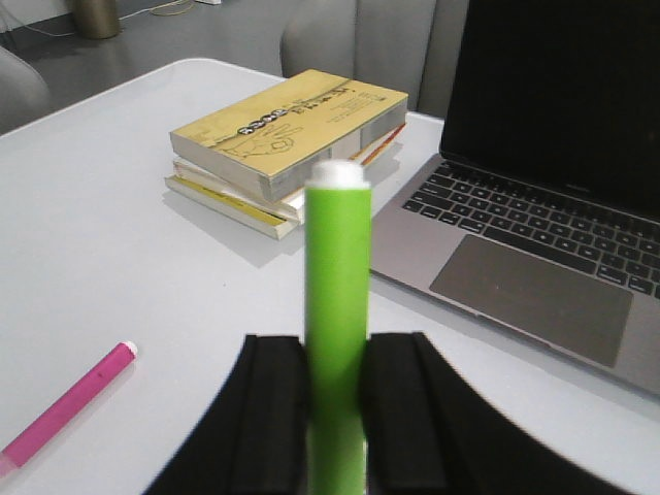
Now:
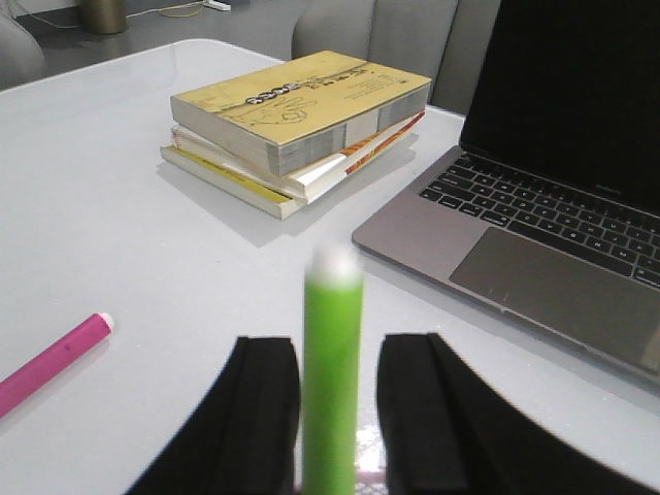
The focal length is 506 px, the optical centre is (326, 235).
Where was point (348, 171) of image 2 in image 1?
hidden
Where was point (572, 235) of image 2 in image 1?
[542, 237]
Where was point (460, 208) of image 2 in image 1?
[439, 218]
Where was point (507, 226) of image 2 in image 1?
[483, 232]
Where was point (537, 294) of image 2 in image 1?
[508, 296]
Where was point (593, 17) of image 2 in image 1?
[552, 32]
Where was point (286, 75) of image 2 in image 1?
[273, 101]
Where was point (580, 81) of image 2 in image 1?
[544, 92]
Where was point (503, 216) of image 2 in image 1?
[479, 222]
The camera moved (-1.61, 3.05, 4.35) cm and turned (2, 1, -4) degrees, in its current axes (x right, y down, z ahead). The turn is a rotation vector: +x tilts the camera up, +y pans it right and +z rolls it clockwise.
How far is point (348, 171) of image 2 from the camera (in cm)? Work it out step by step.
Match in image 1: hidden, so can't triangulate
Depth by eye ≈ 46.1 cm
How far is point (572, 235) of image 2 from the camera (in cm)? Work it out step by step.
Match in image 1: (542, 237)
Lens distortion: small
Corrected for the turn = (542, 237) rotated by (-2, -1, 4) degrees = (531, 269)
Parallax in x = 531 − 572 = -41 px
Pixels from centre = 531 − 326 = 205 px
Depth = (focal length × move right − pixels from centre × move ahead) / parallax = (506 × (-1.61) − 205 × 4.35) / (-41) = (-814.66 − 891.75) / (-41) = -1706.41 / (-41) = 41.6 cm
